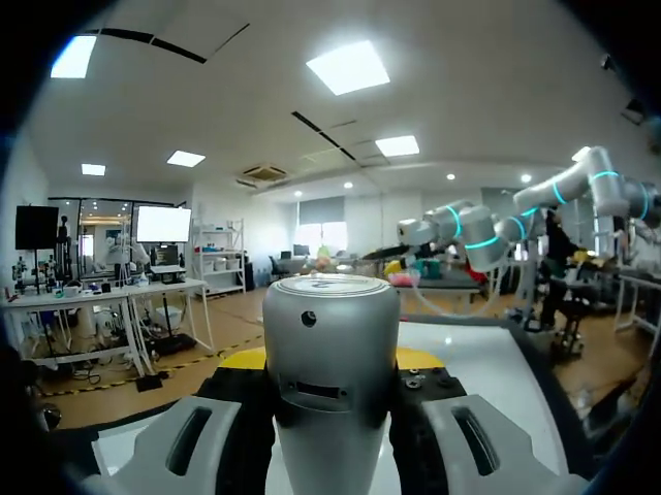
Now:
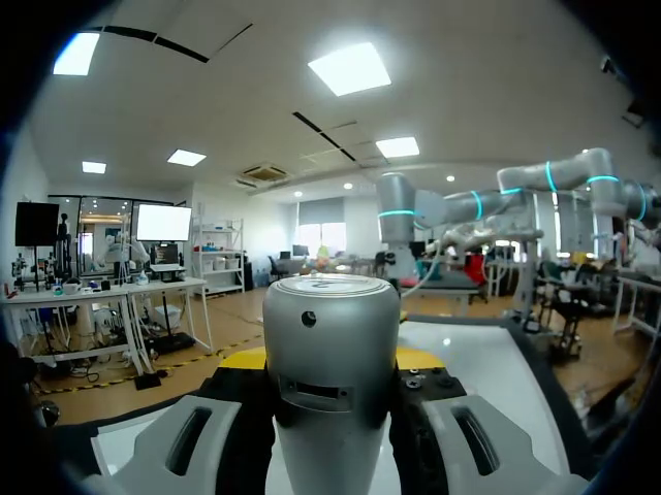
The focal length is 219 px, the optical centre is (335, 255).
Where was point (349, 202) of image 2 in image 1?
[350, 201]
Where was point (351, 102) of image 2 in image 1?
[350, 101]
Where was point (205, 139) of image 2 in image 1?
[203, 141]
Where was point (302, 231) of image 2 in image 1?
[302, 231]
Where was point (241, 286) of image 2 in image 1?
[242, 286]
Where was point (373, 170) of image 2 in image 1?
[373, 169]
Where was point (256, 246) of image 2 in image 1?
[257, 247]
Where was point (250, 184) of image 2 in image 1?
[250, 184]
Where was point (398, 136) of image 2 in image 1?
[397, 135]
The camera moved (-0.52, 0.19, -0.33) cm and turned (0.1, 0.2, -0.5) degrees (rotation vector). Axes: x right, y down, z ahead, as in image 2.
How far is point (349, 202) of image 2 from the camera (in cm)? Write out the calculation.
In image 1: (350, 201)
Lens distortion: small
With the camera's turn undone = (350, 201) rotated by (-0.1, -0.2, 0.5) degrees = (350, 202)
Parallax in x = 350 − 349 = 1 px, too small to triangulate
Depth by eye ≈ 525.1 cm
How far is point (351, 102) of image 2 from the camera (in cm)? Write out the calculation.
In image 1: (350, 101)
Lens distortion: too large to triangulate
Depth by eye ≈ 200.1 cm
